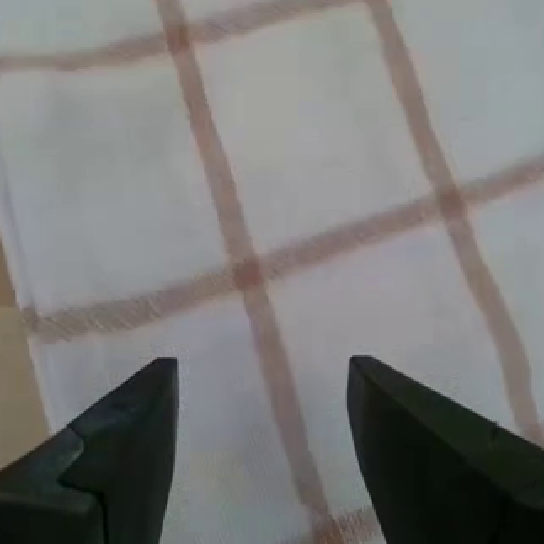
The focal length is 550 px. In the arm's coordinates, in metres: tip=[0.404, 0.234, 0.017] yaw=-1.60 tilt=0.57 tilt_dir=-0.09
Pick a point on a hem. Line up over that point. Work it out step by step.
Hem: at (7, 246)
Spot straight below the gripper: (258, 395)
Offset right in the picture ≈ -0.060 m
Offset up in the picture ≈ 0.033 m
Picture right, in the arm's axes = (cos(yaw), sin(yaw)) = (cos(-1.60), sin(-1.60)) = (-0.029, -1.000)
Picture up, in the arm's axes = (-sin(yaw), cos(yaw)) = (1.000, -0.029)
Move = offset right × picture right + offset up × picture up = -0.060 × (-0.029, -1.000) + 0.033 × (1.000, -0.029) = (0.035, 0.059) m
New position = tip + move = (0.404, 0.234) + (0.035, 0.059) = (0.439, 0.293) m
Length of the move = √(0.035² + 0.059²) = 0.069 m
Lined up to begin with (within 0.02 m)? 0.069 ≥ 0.02, so no
